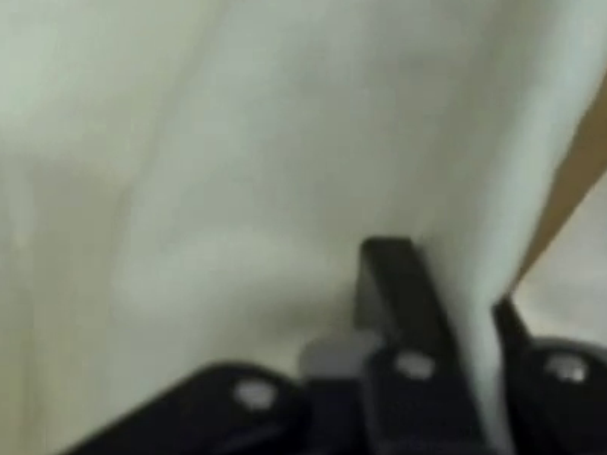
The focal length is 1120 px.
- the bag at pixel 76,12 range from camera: 0.235 m
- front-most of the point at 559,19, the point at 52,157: The point at 559,19
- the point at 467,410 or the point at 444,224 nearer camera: The point at 467,410
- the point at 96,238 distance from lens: 0.236 m
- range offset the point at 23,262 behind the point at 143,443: 0.130 m
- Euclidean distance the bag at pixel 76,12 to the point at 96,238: 0.049 m
